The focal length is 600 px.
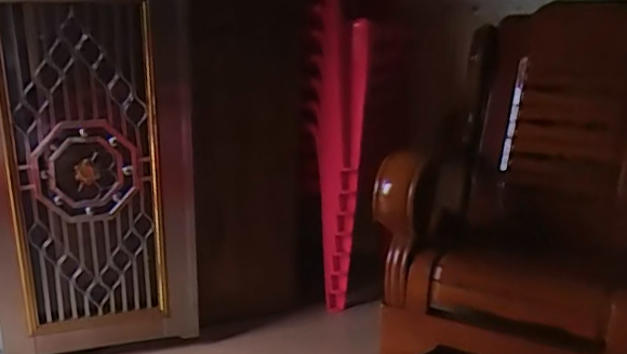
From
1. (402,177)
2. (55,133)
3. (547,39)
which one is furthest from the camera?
(547,39)

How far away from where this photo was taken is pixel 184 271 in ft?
5.249

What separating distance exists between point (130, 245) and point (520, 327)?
0.978 meters

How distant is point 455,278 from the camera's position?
149.7 cm

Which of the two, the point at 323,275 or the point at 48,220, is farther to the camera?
the point at 323,275

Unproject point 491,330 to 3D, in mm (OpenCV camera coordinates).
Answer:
(427, 373, 1472)

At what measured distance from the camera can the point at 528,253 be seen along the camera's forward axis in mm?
1783

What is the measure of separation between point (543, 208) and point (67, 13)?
1380 mm

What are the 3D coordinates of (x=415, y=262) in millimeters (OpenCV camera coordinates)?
(252, 215, 1514)

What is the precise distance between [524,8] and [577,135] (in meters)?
0.390

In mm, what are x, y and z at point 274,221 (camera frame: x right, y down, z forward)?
(-125, 140, 1870)

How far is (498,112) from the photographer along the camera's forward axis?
1.850 metres

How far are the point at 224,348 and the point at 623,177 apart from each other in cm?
119.0

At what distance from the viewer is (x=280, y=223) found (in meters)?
1.868

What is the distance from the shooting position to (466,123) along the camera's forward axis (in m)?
1.895

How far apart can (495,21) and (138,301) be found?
1.275m

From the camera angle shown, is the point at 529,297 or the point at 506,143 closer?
the point at 529,297

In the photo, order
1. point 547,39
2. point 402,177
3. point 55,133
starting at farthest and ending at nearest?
point 547,39
point 402,177
point 55,133

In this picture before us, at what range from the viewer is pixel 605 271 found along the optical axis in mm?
1663

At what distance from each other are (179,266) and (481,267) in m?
0.774

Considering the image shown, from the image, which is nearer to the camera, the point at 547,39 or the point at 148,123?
the point at 148,123

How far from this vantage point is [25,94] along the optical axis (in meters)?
1.293

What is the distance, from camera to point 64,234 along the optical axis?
1.446 meters
